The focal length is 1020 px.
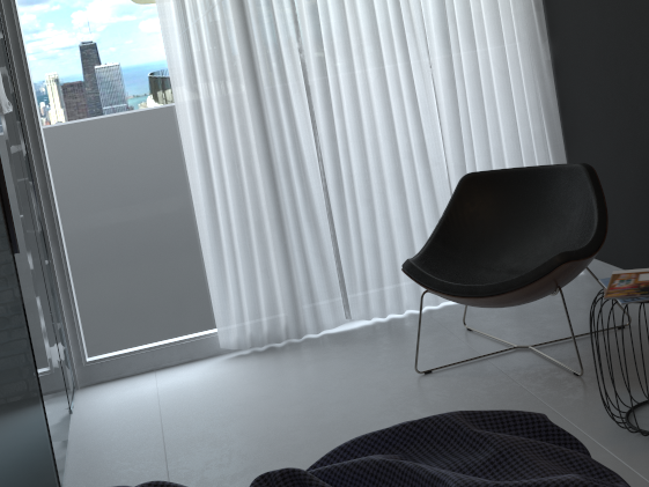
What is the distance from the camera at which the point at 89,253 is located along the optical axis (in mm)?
4783

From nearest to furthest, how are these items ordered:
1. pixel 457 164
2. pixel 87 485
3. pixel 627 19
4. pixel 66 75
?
pixel 87 485 < pixel 627 19 < pixel 66 75 < pixel 457 164

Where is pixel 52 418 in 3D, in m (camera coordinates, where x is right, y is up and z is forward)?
(-0.96, -0.61, 3.76)

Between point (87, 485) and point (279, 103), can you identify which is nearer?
point (87, 485)

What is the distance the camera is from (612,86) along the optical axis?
4.39m

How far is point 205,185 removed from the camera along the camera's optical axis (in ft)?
15.4

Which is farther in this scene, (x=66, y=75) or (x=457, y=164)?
(x=457, y=164)

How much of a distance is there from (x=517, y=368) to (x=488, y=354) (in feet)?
0.67

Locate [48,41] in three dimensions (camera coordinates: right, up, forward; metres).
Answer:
(-1.24, 0.91, 4.60)

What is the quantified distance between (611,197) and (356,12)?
4.80 ft

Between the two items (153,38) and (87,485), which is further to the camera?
(153,38)

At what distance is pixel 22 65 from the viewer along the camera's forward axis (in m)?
4.54

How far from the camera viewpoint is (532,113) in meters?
4.98

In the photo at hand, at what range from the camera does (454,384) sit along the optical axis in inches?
155

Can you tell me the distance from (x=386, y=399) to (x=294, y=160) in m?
1.35

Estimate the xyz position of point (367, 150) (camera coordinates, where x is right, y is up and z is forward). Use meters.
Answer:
(0.20, 0.44, 4.84)

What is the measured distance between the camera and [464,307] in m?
4.95

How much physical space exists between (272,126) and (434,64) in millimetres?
833

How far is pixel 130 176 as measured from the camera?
4.76 metres

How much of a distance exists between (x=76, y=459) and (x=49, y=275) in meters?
0.96

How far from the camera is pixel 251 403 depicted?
4174 mm

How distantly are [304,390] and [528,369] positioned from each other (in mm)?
899

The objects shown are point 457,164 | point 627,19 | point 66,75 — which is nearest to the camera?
point 627,19
